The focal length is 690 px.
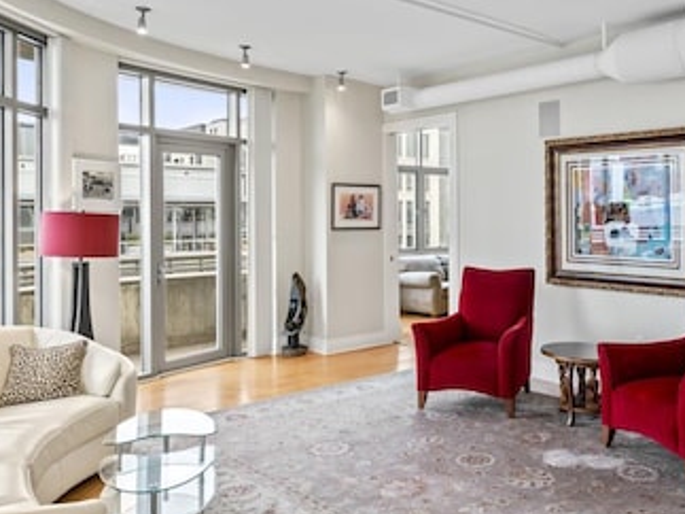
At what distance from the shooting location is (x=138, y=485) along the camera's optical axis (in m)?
3.04

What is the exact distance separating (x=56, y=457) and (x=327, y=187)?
4.00 meters

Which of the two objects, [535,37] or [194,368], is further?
[194,368]

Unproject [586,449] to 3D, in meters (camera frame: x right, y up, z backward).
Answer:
(1.46, -1.15, -3.99)

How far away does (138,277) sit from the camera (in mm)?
6414

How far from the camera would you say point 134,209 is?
639 centimetres

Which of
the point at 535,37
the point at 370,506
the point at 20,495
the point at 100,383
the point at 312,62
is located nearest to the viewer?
the point at 20,495

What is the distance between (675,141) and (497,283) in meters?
1.68

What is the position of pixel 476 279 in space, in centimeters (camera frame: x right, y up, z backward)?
(107, -18, -538)

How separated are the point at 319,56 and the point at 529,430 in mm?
3608

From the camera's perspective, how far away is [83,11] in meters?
5.15

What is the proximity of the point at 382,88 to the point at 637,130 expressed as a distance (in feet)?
10.5

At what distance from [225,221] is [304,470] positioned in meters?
3.48

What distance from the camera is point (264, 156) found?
7080mm

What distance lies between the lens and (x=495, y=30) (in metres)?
5.03

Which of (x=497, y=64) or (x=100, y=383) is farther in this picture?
(x=497, y=64)

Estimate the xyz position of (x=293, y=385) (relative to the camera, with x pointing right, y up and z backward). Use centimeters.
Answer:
(-37, -106, -590)

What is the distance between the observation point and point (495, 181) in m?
5.94

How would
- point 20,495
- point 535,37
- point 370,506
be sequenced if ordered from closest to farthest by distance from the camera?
point 20,495 → point 370,506 → point 535,37

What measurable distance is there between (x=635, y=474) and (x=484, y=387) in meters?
1.39

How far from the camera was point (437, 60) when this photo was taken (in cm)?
609

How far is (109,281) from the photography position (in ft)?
19.4

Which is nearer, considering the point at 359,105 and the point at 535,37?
the point at 535,37
